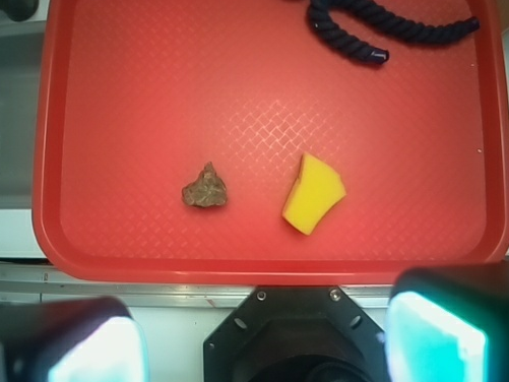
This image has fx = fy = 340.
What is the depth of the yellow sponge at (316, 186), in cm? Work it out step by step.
Real size ≈ 5.5 cm
Opposite edges: (291, 224), (330, 166)
Size in the image = √((330 - 291)² + (224 - 166)²) = 70 px
Distance from the camera = focal length × real size / size in the image = 340 × 5.5 / 70 = 26.7 cm
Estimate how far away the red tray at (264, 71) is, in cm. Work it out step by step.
Real size ≈ 41.1 cm
Opposite edges: (38, 117), (508, 117)
Size in the image = 508 - 38 = 470 px
Distance from the camera = focal length × real size / size in the image = 340 × 41.1 / 470 = 29.7 cm
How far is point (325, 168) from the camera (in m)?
0.261
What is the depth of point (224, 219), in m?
0.288
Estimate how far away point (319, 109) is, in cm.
29.6
